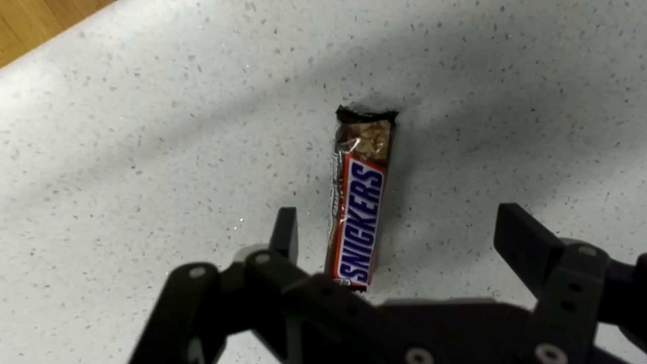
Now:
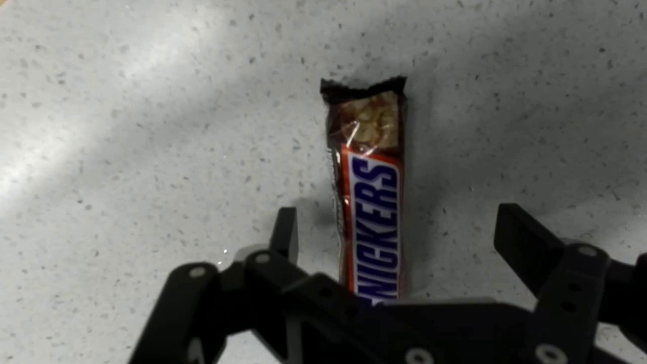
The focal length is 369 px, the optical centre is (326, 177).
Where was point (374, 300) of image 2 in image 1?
[352, 267]
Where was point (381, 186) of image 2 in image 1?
[370, 185]
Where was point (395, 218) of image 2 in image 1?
[376, 209]
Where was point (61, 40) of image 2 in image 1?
[143, 43]
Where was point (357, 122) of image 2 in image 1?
[359, 138]
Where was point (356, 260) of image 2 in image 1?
[343, 236]
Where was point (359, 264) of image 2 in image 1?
[345, 239]
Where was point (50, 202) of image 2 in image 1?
[108, 165]
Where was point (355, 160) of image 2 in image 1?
[354, 164]
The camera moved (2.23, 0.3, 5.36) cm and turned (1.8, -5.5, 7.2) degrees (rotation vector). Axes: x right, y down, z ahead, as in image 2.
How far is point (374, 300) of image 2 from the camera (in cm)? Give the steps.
Match in image 1: (352, 267)
Lens distortion: small
With the camera's turn undone = (352, 267) rotated by (-1.8, 5.5, -7.2) degrees = (400, 274)
Shift in x = 400 - 374 = 26 px
Pixels from centre = 400 - 326 = 74 px
Depth = (focal length × move right - pixels from centre × move ahead) / shift = (369 × 2.23 - 74 × 5.36) / 26 = (822.87 - 396.64) / 26 = 426.23 / 26 = 16.4 cm
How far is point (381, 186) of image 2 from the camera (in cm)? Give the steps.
Match in image 1: (370, 185)
Lens distortion: small
With the camera's turn undone = (370, 185) rotated by (-1.8, 5.5, -7.2) degrees = (408, 189)
Shift in x = 408 - 381 = 27 px
Pixels from centre = 408 - 326 = 82 px
Depth = (focal length × move right - pixels from centre × move ahead) / shift = (369 × 2.23 - 82 × 5.36) / 27 = (822.87 - 439.52) / 27 = 383.35 / 27 = 14.2 cm
